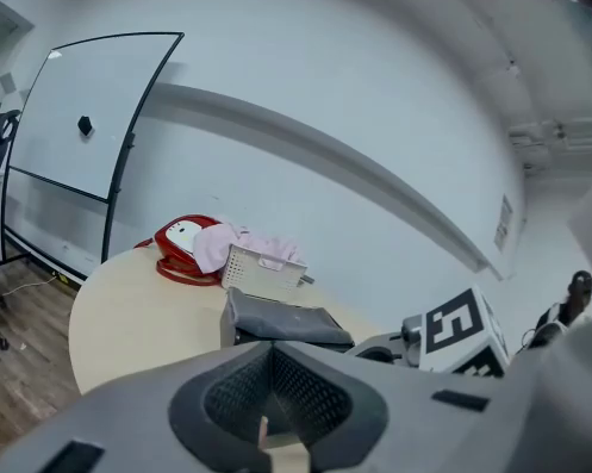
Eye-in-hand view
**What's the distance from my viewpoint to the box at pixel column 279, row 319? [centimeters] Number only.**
29.2

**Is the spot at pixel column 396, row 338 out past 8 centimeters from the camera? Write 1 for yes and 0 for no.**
1

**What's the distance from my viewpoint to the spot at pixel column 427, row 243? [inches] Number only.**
51.3

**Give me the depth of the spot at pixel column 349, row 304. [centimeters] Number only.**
120.5

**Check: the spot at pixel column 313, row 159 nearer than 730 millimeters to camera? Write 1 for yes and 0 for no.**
0

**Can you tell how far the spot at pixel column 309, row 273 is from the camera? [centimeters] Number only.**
109.5

